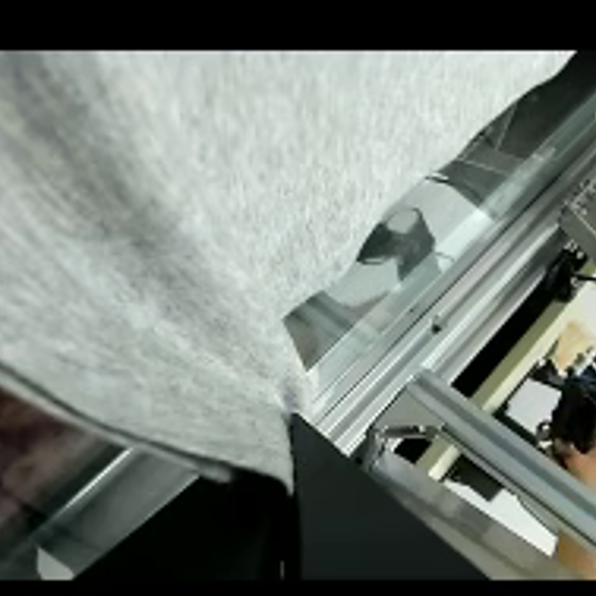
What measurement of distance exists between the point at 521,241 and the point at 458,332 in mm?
83

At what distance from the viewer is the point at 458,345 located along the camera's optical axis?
52.3 cm

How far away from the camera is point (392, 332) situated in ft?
1.308

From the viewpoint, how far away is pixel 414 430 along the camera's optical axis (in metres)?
0.429

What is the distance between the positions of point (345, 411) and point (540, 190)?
0.676ft

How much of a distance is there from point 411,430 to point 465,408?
0.106 ft

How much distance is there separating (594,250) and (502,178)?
0.435 ft

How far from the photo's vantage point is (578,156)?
512mm

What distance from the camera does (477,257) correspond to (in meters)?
0.466

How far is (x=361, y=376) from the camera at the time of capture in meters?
0.396

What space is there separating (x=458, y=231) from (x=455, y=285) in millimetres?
76

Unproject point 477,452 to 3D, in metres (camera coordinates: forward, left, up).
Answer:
(0.414, -0.099, -0.085)

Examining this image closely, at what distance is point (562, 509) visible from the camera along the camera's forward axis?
398 millimetres

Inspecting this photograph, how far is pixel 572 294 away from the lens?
2.431 feet

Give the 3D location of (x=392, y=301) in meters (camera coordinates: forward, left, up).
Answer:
(0.371, -0.046, -0.002)

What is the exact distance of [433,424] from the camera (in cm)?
42.2

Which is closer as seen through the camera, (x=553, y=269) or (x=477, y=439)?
(x=477, y=439)

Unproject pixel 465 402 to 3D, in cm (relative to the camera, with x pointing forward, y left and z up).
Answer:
(42.6, -9.4, -5.9)

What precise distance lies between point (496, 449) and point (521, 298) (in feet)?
0.743
